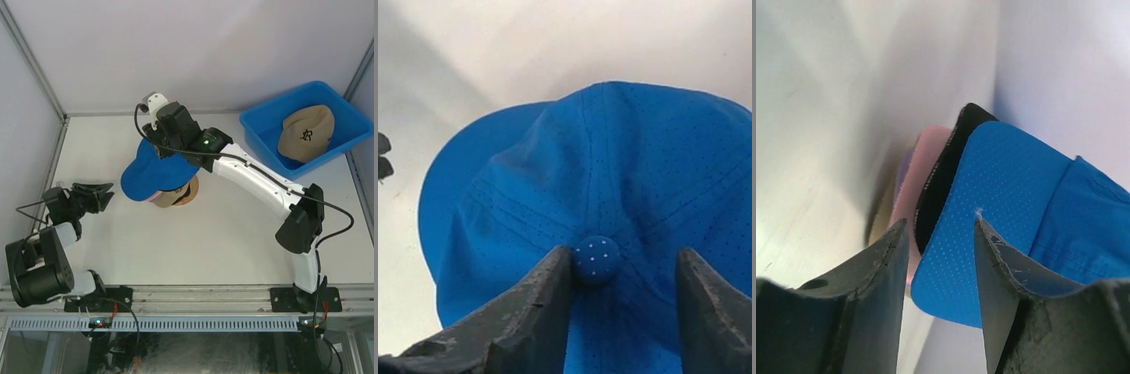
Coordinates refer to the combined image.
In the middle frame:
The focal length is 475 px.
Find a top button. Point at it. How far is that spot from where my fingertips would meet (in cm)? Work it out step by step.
Where the fingertips would meet: at (622, 255), depth ≈ 14.9 cm
Top button: at (598, 259), depth ≈ 14.9 cm
Forward = object depth - fingertip depth = 14.9 - 14.9 = 0.0 cm
Right of the fingertips ≈ -0.8 cm
Down from the fingertips ≈ 0.1 cm
Distance = sqrt(forward^2 + right^2 + down^2) = sqrt(0.0^2 + (-0.8)^2 + 0.1^2) = 0.8 cm
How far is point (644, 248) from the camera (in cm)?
15.9
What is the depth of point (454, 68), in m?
0.44
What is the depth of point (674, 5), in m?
0.47
